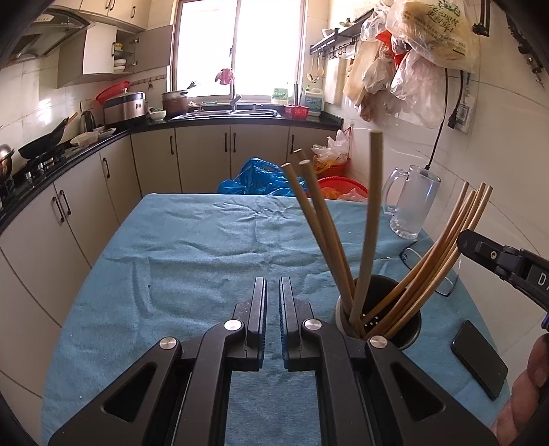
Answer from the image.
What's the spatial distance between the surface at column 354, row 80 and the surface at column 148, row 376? about 114.3 cm
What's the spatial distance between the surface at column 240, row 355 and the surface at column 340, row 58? about 156.4 cm
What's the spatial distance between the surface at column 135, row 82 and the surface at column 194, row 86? about 62.0 cm
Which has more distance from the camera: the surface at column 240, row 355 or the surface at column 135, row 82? the surface at column 135, row 82
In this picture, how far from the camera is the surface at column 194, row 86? about 132.3 cm
